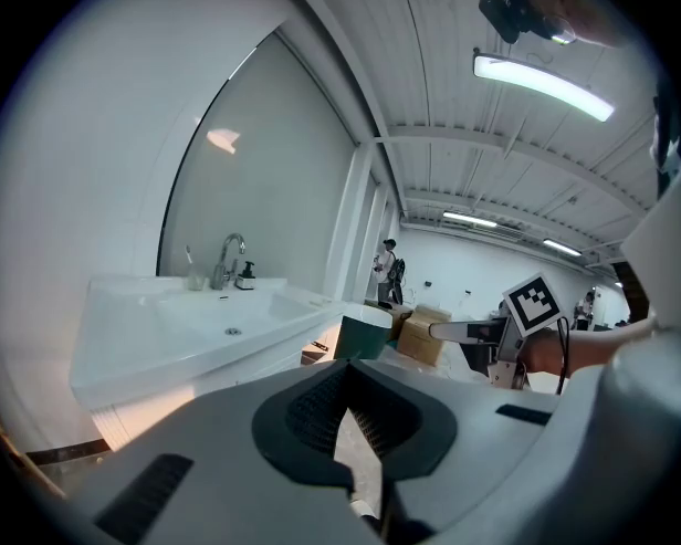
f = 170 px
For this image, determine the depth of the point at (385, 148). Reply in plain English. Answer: Relative to the camera, the point at (385, 148) sits at a depth of 227.5 cm.
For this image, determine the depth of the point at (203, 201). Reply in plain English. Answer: Relative to the camera, the point at (203, 201) sits at a depth of 69.1 cm.
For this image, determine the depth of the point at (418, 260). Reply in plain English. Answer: Relative to the camera, the point at (418, 260) sits at a depth of 458.9 cm.
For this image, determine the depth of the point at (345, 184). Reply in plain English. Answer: Relative to the camera, the point at (345, 184) sits at a depth of 197.5 cm.
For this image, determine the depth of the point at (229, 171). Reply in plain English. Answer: Relative to the camera, the point at (229, 171) sits at a depth of 76.5 cm.
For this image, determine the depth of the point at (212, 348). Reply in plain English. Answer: Relative to the camera, the point at (212, 348) sits at a depth of 27.9 cm.
